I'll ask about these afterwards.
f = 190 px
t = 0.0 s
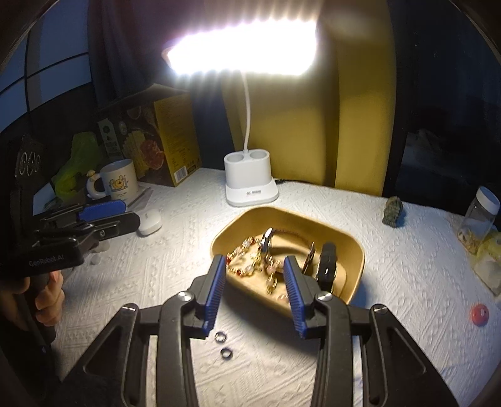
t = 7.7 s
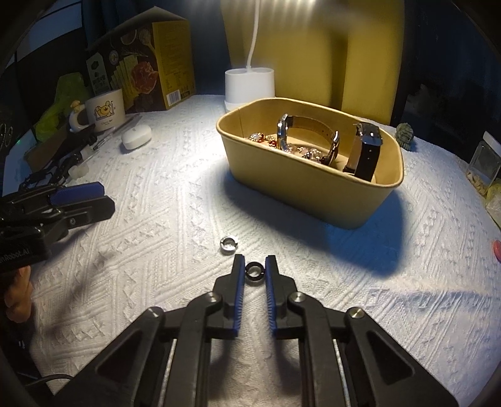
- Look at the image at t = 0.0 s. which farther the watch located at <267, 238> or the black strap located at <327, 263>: The watch.
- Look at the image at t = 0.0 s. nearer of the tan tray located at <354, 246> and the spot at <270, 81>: The tan tray located at <354, 246>.
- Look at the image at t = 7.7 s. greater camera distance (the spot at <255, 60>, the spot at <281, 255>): The spot at <255, 60>.
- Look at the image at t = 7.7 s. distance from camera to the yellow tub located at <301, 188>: 139 mm.
